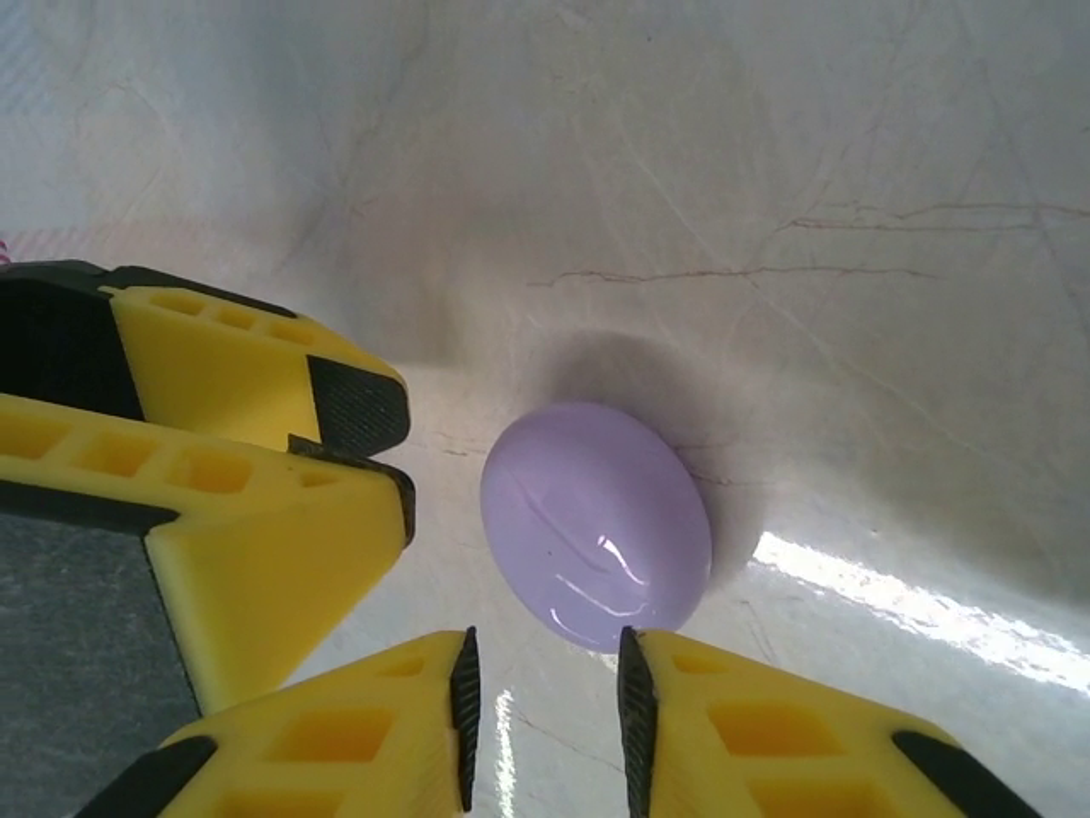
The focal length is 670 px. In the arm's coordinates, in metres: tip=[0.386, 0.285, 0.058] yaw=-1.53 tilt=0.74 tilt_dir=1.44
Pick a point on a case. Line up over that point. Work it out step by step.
Case: pixel (596, 525)
Where the gripper would land: (656, 579)
Gap right in the image: about -0.011 m
Gap up in the image: about 0.006 m
Image right, in the arm's axes = (cos(yaw), sin(yaw)) = (cos(-1.53), sin(-1.53)) = (0.041, -0.999)
Image up, in the arm's axes = (-sin(yaw), cos(yaw)) = (0.999, 0.041)
Move = gap right * image right + gap up * image up = -0.011 * (0.041, -0.999) + 0.006 * (0.999, 0.041) = (0.006, 0.011) m
New position = tip + move = (0.386, 0.285) + (0.006, 0.011) = (0.392, 0.296) m
Distance to move = sqrt(0.006^2 + 0.011^2) = 0.013 m
Lined up before moving (within 0.02 m)? 0.013 < 0.02, so yes
